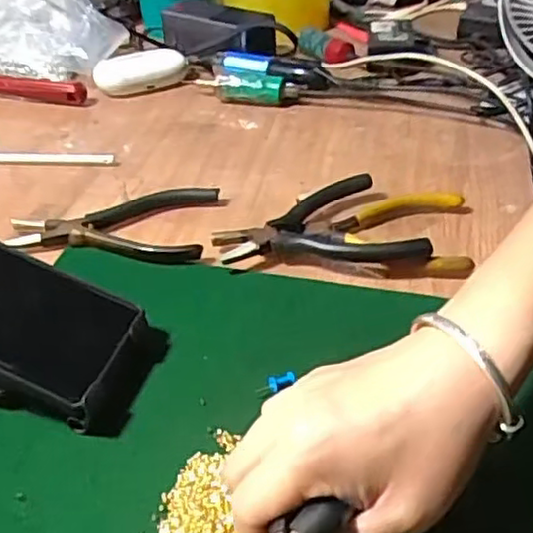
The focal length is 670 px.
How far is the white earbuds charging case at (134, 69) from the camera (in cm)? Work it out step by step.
Edge pixels: (93, 82), (187, 62)
Real span ≈ 9.6 cm
Apparent span = √((187 - 93)² + (82 - 62)²) = 96 px
Depth = focal length × real span / apparent span = 670 × 9.6 / 96 = 67.0 cm
